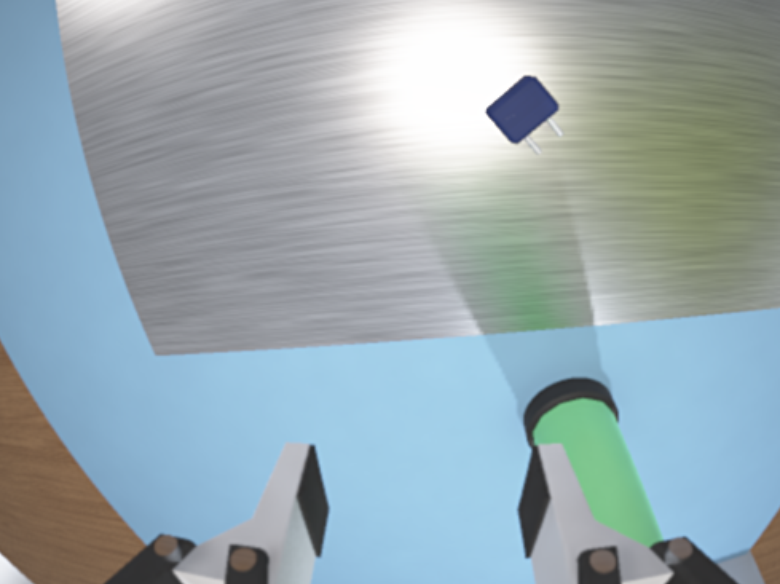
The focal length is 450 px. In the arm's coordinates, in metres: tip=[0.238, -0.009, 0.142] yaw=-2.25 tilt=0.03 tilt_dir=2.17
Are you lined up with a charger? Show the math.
Charger: at (523, 110)
Where the gripper would land: (427, 190)
Error right in the image ~ 0.058 m
Error up in the image ~ 0.060 m
Image right, in the arm's axes = (cos(yaw), sin(yaw)) = (cos(-2.25), sin(-2.25)) = (-0.628, -0.778)
Image up, in the arm's axes = (-sin(yaw), cos(yaw)) = (0.778, -0.628)
Move = error right * image right + error up * image up = 0.058 * (-0.628, -0.778) + 0.060 * (0.778, -0.628) = (0.010, -0.083) m
New position = tip + move = (0.238, -0.009) + (0.010, -0.083) = (0.248, -0.092) m
Length of the move = sqrt(0.010**2 + (-0.083)**2) = 0.084 m
Lined up (within 0.02 m)? 0.084 >= 0.02, so no
